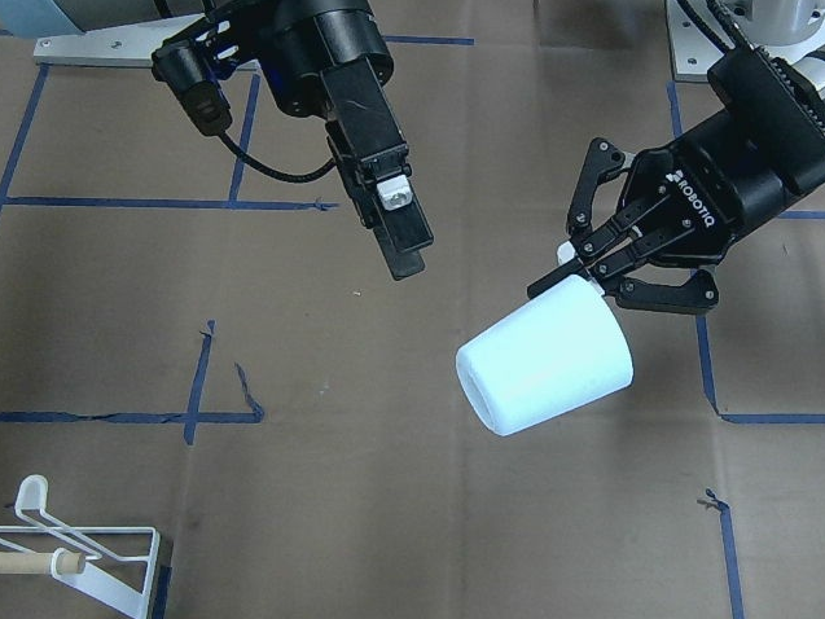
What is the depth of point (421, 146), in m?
1.006
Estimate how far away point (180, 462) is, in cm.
81.8
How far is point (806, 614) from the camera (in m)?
0.780
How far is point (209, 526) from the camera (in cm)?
79.4
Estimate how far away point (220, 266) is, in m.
0.927
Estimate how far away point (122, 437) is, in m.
0.828
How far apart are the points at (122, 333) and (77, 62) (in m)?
0.366
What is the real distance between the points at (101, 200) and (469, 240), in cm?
39.0
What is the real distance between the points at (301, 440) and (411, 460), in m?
0.104
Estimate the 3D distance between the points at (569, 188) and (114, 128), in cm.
50.7
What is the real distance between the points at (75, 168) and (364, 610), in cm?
57.4
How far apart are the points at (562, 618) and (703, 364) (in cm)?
28.0
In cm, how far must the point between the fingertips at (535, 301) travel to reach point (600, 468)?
33.5
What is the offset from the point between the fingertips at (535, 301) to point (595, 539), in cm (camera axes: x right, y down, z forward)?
5.3, 21.6, 25.4
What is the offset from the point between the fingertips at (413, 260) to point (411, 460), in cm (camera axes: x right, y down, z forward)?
-4.1, 17.6, 28.8
